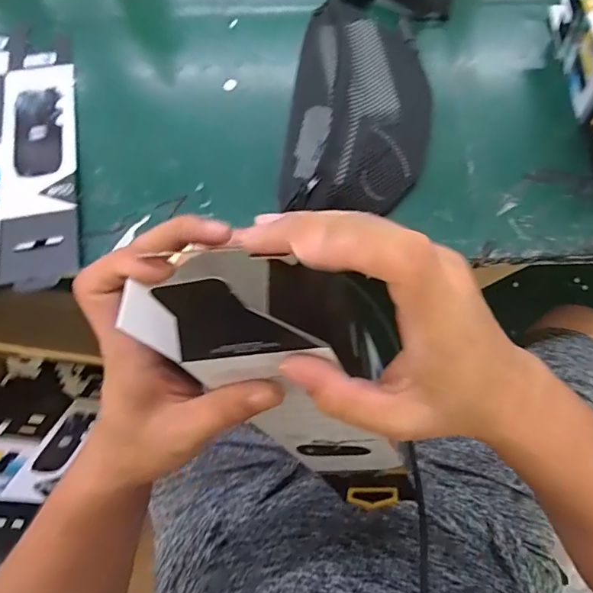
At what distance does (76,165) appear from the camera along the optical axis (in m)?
0.517

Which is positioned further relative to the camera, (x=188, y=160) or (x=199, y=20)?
(x=199, y=20)

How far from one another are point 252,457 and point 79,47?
55.2 cm

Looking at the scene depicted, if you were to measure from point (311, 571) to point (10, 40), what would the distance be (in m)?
0.684

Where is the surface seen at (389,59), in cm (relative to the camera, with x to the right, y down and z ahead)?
(10.9, -27.1, 48.2)

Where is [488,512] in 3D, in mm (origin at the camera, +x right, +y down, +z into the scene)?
(217, 241, 475)

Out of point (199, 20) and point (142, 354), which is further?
point (199, 20)

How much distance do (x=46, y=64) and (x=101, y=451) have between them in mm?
515

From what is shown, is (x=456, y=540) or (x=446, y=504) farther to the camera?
(x=446, y=504)

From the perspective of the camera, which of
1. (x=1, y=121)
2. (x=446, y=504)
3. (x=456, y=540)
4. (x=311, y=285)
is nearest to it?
(x=311, y=285)

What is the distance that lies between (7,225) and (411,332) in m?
0.474

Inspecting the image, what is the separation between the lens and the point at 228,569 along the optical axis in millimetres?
401

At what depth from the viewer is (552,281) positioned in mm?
1157

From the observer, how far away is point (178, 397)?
24.0 centimetres

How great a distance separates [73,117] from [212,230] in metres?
0.407

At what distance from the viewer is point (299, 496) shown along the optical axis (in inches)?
18.67

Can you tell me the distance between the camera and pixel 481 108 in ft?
1.588

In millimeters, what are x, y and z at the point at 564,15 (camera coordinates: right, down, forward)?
(325, -340, 479)

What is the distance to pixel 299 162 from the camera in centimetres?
43.0

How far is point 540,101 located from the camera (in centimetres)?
49.8

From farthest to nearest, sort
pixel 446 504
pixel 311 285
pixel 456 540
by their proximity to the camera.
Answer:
pixel 446 504, pixel 456 540, pixel 311 285

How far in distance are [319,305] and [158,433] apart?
0.344ft

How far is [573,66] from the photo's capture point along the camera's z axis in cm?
45.4
